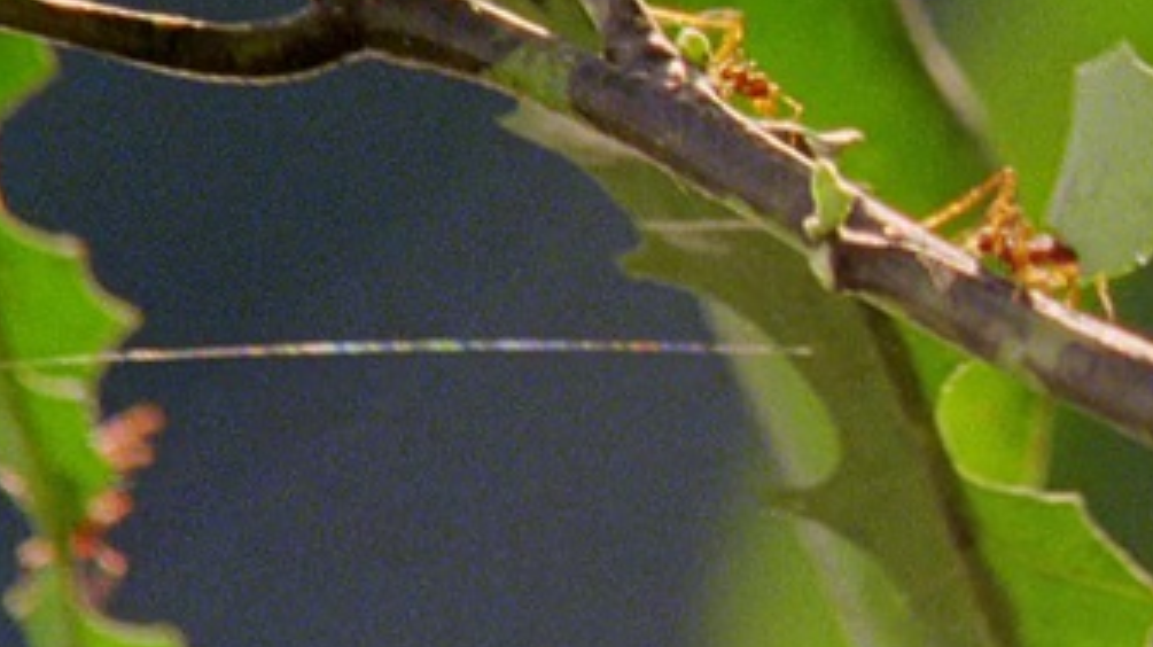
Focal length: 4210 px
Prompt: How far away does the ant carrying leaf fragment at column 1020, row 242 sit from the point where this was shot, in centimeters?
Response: Approximately 27.2cm

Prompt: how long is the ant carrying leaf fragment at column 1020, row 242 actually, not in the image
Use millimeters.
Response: Approximately 13mm

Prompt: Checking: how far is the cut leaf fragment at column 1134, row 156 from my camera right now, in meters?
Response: Approximately 0.270m

